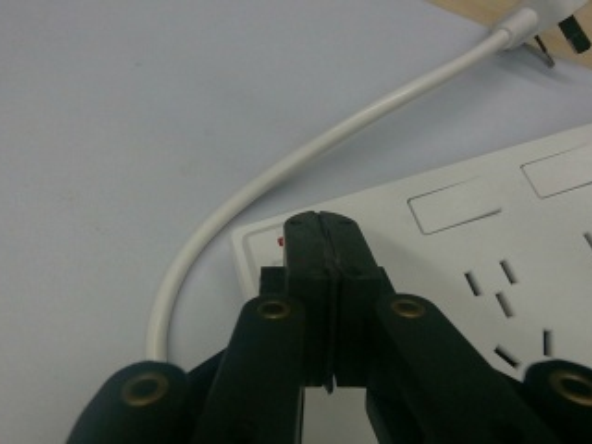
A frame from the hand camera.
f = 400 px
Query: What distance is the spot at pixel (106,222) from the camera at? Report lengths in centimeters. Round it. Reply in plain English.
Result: Estimated at 16 cm.
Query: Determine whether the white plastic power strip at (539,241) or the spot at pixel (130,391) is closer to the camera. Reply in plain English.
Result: It's the spot at pixel (130,391).
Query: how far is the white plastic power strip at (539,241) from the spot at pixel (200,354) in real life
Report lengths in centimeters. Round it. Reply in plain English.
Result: That's roughly 12 cm.
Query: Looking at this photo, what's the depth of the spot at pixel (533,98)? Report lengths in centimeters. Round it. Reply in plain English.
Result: About 19 cm.
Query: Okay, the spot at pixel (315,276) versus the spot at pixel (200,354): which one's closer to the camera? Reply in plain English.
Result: The spot at pixel (315,276) is closer.
